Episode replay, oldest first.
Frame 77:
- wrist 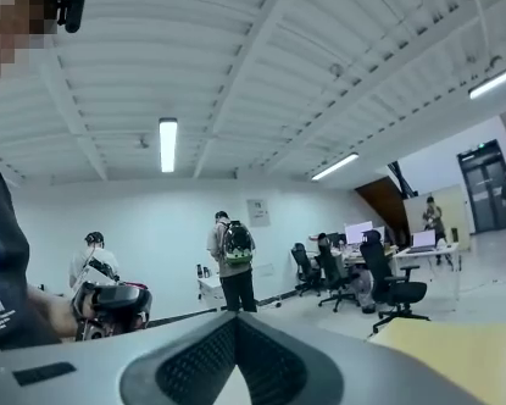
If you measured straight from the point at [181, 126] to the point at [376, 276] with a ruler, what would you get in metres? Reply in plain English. Estimated: 3.03 m.
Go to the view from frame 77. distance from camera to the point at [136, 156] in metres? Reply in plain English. 2.76 m from the camera.
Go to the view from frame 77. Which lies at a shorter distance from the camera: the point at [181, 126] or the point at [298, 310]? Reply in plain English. The point at [181, 126], it seems.
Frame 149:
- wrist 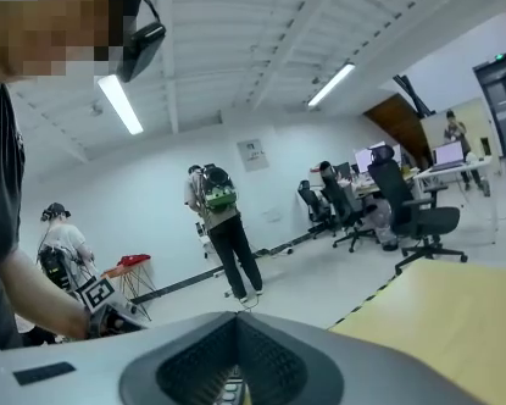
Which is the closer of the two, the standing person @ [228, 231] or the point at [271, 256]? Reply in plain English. It's the standing person @ [228, 231].
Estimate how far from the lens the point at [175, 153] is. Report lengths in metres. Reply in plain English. I'd estimate 3.11 m.
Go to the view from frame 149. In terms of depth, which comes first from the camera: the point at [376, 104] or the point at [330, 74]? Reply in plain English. The point at [330, 74] is closest.
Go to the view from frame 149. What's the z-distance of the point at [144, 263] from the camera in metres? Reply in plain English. It's about 2.71 m away.
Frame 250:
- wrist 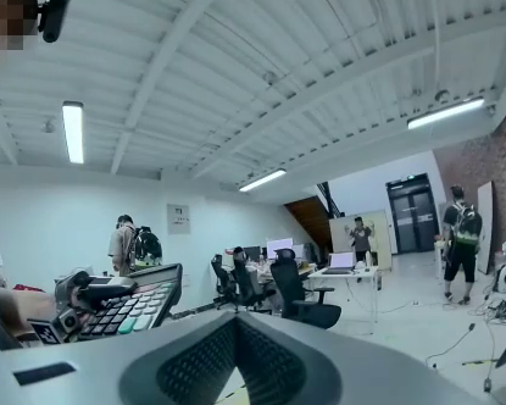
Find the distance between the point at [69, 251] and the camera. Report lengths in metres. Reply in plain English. About 1.95 m from the camera.
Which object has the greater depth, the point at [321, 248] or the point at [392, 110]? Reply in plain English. The more distant is the point at [321, 248].
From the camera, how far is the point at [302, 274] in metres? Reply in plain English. That's 2.83 m.
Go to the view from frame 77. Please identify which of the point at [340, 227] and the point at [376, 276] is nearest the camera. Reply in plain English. That would be the point at [376, 276].
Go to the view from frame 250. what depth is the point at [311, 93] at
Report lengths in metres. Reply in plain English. Maybe 1.98 m.
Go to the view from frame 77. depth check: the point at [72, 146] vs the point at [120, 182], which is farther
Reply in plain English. The point at [120, 182] sits farther back.
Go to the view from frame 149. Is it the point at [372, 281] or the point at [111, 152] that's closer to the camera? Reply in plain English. The point at [372, 281] is nearer.
